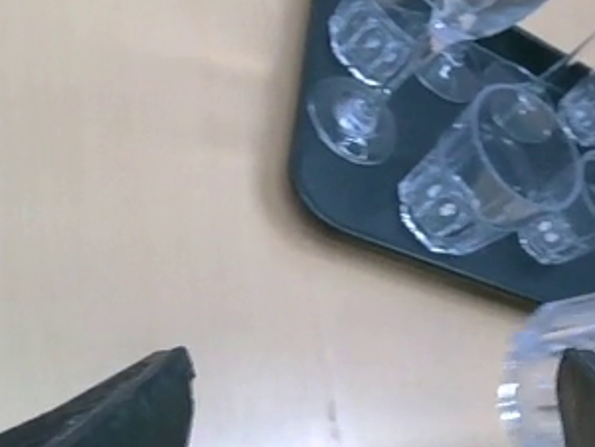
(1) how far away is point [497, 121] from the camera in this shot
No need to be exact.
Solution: 484 millimeters.
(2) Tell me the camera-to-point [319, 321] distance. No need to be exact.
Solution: 432 millimeters.
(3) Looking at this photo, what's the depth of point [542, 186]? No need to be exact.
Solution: 472 millimeters.
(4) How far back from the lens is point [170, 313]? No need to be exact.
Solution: 395 millimeters.
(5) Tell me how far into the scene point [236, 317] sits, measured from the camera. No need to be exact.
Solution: 409 millimeters.
